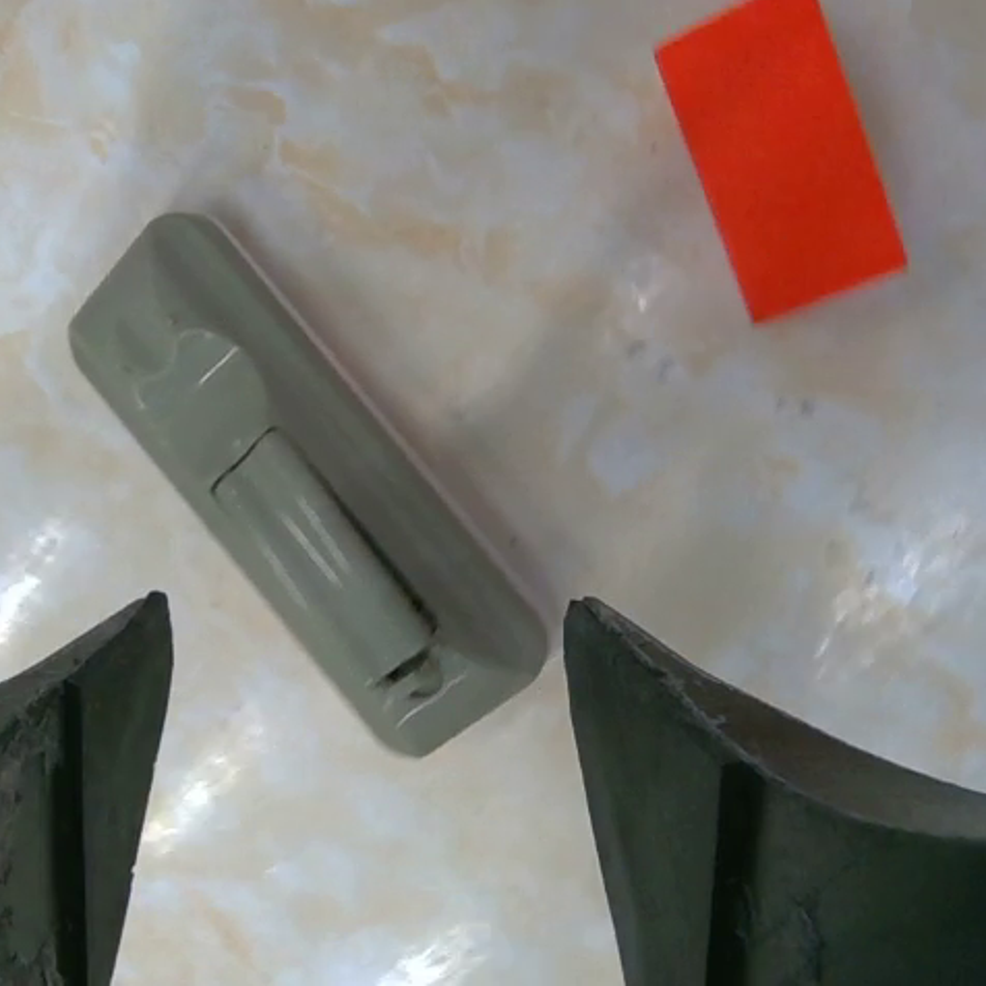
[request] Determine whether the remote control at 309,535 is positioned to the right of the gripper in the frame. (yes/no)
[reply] No.
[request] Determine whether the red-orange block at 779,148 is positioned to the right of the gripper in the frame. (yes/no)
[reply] Yes.
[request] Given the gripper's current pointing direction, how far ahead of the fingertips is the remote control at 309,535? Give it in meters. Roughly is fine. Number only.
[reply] 0.04
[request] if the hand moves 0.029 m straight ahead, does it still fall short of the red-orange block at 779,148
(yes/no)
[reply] Yes.
